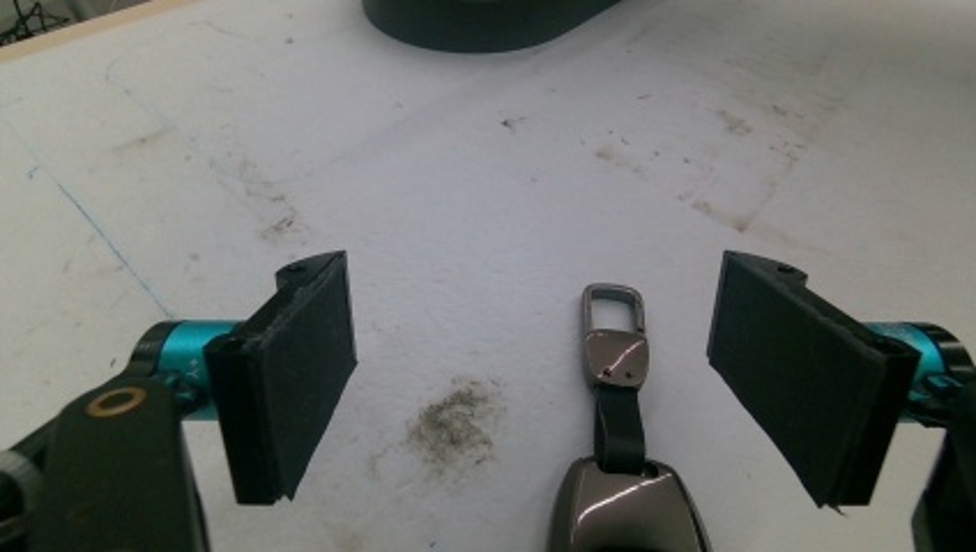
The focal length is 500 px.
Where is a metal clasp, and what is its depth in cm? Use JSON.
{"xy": [615, 348], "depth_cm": 16.4}
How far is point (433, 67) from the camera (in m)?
0.287
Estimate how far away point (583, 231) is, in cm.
20.7
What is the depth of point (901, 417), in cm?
7.4
